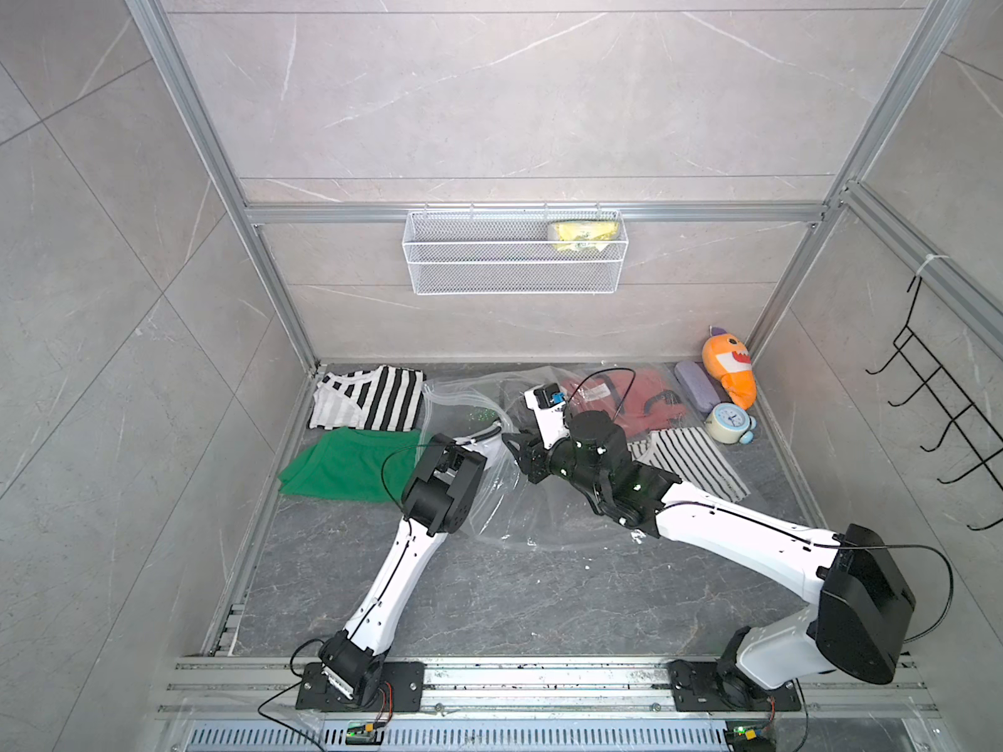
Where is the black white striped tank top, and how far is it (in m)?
(385, 396), 1.143 m
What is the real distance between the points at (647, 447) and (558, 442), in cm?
44.1
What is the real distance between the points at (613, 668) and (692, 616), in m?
0.173
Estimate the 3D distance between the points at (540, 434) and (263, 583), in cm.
61.8
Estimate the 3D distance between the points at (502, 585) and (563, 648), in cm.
15.0
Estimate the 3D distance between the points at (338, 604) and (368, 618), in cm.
21.3
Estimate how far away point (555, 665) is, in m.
0.781
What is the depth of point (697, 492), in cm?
56.3
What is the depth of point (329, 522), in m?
0.945
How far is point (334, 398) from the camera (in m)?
1.137
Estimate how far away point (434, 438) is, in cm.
70.3
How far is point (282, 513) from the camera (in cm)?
95.7
